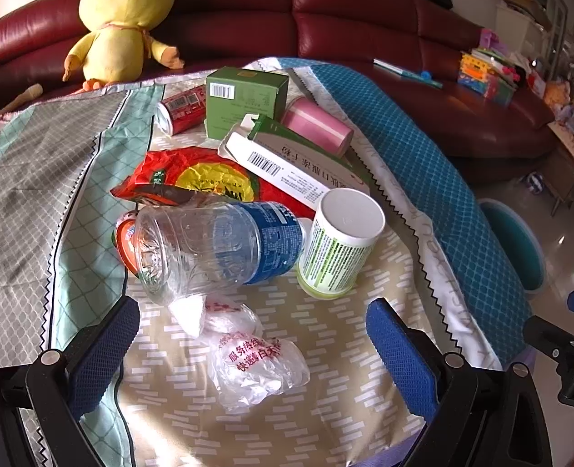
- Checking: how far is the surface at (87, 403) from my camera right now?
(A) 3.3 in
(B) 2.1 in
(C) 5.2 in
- (B) 2.1 in
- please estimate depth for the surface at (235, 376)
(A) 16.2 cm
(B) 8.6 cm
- (A) 16.2 cm
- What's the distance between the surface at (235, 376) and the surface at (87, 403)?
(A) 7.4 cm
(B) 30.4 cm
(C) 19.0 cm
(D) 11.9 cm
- (D) 11.9 cm
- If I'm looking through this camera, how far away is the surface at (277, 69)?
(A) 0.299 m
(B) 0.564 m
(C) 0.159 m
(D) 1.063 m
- (B) 0.564 m
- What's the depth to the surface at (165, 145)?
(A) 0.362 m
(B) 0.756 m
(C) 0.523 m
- (A) 0.362 m
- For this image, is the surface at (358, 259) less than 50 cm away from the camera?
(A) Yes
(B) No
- (A) Yes
